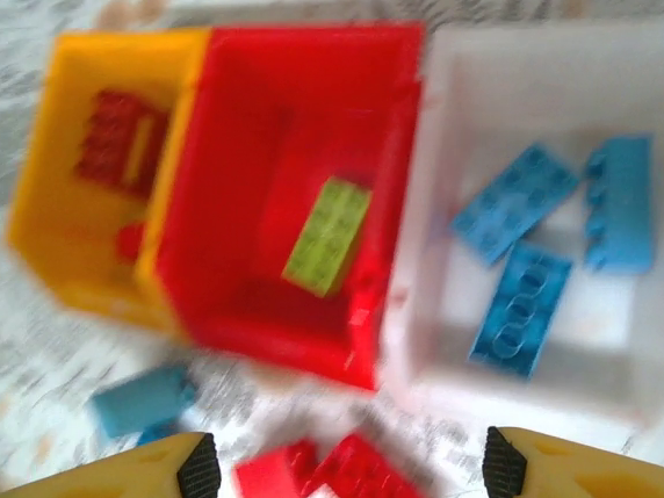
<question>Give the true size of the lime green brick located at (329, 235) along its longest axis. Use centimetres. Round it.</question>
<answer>roughly 7 centimetres</answer>
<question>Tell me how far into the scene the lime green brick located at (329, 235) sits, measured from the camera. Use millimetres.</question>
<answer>roughly 269 millimetres</answer>
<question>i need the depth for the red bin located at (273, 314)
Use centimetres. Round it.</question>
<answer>roughly 29 centimetres</answer>
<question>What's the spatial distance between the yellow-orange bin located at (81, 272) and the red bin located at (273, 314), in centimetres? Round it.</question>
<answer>roughly 15 centimetres</answer>
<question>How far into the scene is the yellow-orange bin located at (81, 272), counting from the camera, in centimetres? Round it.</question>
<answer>roughly 32 centimetres</answer>
